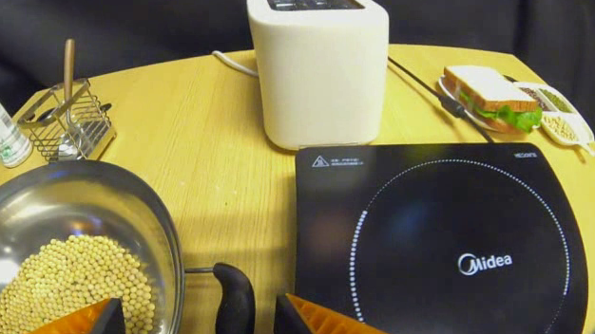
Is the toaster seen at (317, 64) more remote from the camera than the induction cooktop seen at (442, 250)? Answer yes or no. Yes
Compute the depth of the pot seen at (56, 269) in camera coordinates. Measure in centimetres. About 20.6 cm.
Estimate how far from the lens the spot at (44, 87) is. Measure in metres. About 0.561 m from the camera.
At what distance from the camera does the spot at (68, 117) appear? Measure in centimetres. Close to 27.9 cm.
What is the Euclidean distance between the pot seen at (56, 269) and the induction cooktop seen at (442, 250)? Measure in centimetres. Estimated: 32.6 cm.
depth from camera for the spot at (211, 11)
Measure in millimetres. Its depth is about 561 mm.
